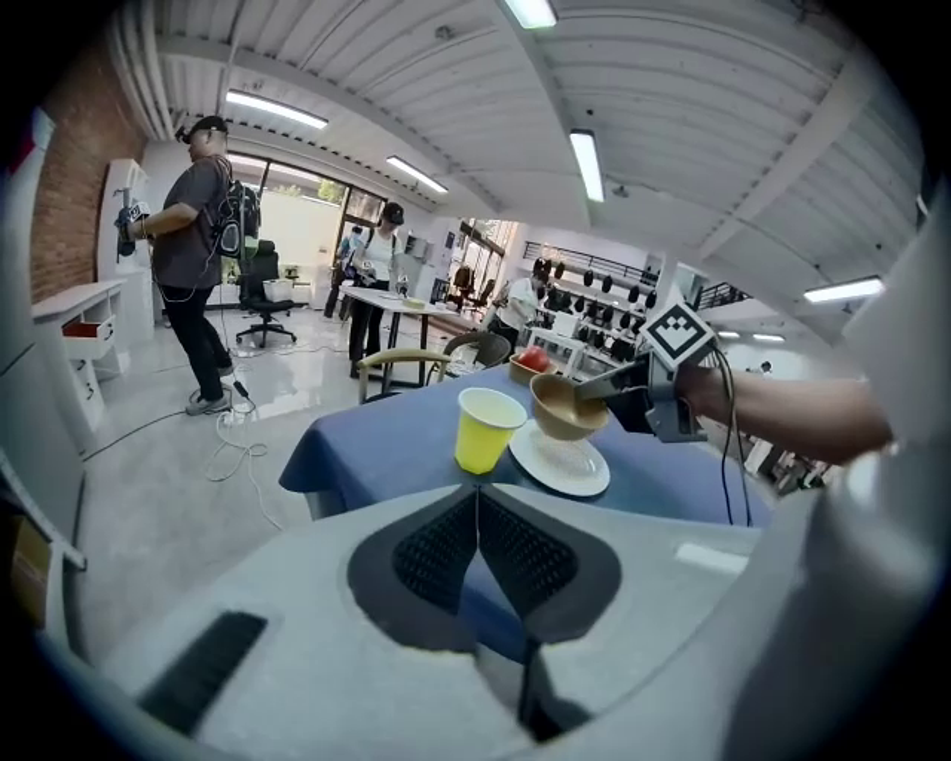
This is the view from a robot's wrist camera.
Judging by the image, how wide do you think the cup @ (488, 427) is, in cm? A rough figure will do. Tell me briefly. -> I'd estimate 6 cm.
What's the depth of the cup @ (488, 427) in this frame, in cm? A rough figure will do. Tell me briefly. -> 21 cm from the camera.
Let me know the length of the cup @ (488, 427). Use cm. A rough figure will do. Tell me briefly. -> Maybe 9 cm.
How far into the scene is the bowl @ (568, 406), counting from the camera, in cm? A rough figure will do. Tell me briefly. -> Maybe 32 cm.
